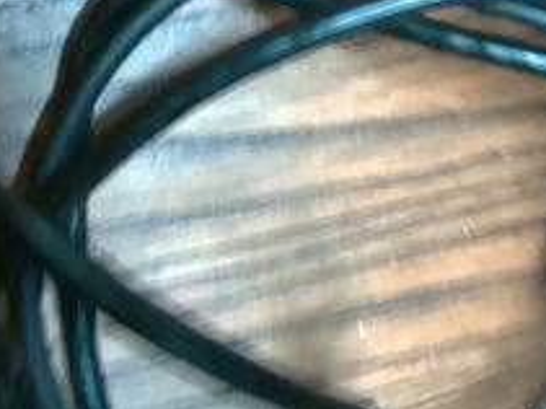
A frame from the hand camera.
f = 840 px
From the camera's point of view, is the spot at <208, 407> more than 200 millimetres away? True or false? False
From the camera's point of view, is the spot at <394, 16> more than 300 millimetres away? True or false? False
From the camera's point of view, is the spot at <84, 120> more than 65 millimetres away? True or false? True
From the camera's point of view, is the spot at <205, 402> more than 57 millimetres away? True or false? True
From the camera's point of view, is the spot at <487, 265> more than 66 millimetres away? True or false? True
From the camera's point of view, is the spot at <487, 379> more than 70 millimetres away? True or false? True
